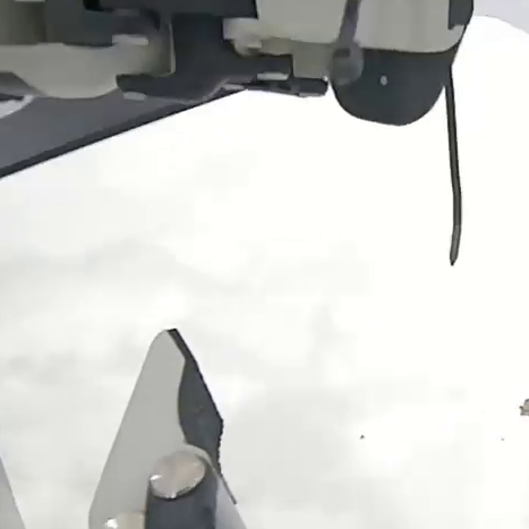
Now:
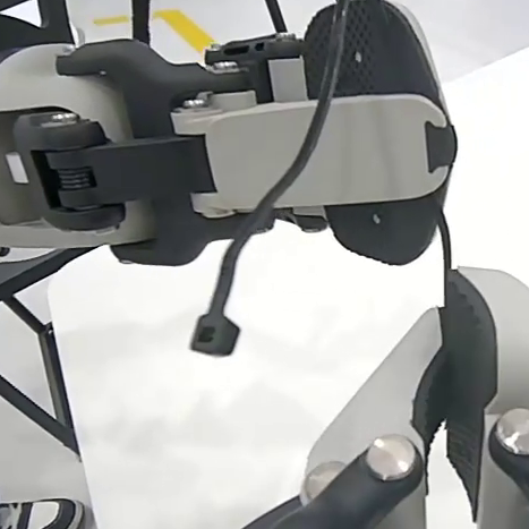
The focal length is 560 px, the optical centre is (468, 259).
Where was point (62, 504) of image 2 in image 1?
out of view
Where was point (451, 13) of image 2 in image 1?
out of view
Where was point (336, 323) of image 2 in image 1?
[268, 264]
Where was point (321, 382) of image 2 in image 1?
[253, 320]
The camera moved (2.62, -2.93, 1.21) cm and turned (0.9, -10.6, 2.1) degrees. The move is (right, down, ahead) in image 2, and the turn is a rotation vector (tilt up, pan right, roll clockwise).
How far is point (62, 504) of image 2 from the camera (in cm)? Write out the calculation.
Same point in image 1: out of view, so can't triangulate
Estimated depth ≈ 84.8 cm
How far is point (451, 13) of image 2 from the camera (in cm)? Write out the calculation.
Same point in image 1: out of view, so can't triangulate
Estimated depth ≈ 174.6 cm
